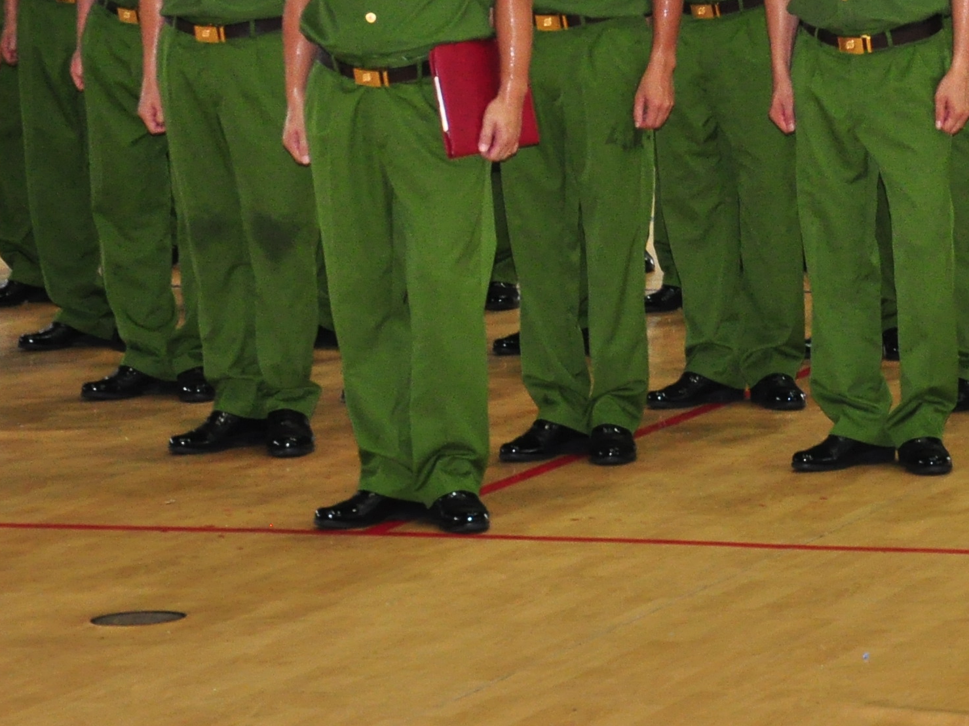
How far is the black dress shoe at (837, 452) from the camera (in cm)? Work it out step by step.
Edge pixels: (790, 462), (895, 449)
Physical span parallel to the image plane ~ 22.5 cm
Apparent span = sqrt((895 - 790)**2 + (462 - 449)**2) = 106 px
Focal length ~ 4900 px
Depth = focal length * physical span / apparent span = 4900 * 22.5 / 106 = 1040.1 cm
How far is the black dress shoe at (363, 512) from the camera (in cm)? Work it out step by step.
Edge pixels: (314, 524), (423, 503)
Physical span parallel to the image plane ~ 22.3 cm
Apparent span = sqrt((423 - 314)**2 + (524 - 503)**2) = 111 px
Depth = focal length * physical span / apparent span = 4900 * 22.3 / 111 = 984.4 cm
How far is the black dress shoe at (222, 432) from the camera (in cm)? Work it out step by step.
Edge pixels: (169, 439), (265, 426)
Physical span parallel to the image plane ~ 22.1 cm
Apparent span = sqrt((265 - 169)**2 + (439 - 426)**2) = 97 px
Depth = focal length * physical span / apparent span = 4900 * 22.1 / 97 = 1116.4 cm
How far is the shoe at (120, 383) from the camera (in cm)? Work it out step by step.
Edge pixels: (79, 394), (173, 383)
Physical span parallel to the image plane ~ 23.0 cm
Apparent span = sqrt((173 - 79)**2 + (394 - 383)**2) = 95 px
Depth = focal length * physical span / apparent span = 4900 * 23.0 / 95 = 1186.3 cm
